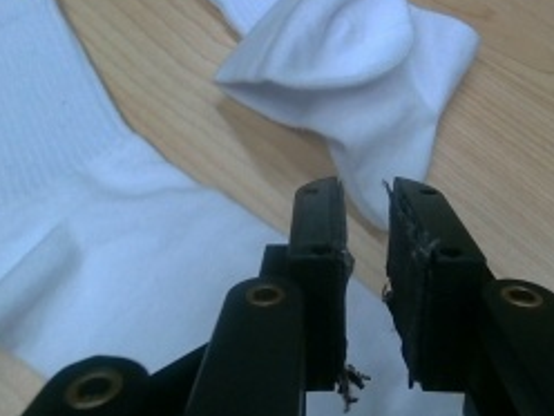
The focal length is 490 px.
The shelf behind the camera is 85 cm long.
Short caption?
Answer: Gripper above white socks
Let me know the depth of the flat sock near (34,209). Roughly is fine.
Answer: Somewhere near 18 centimeters.
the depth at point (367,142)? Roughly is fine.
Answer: Somewhere near 17 centimeters.
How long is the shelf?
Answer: 85 cm
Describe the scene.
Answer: Two white socks lie on a light wood-grain surface, one spread out at the left and the other folded over near the top. A black gripper with two worn, frayed fingers reaches in from the bottom.
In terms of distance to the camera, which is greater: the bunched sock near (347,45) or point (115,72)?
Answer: I'd go with point (115,72).
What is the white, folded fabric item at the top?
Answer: Sock
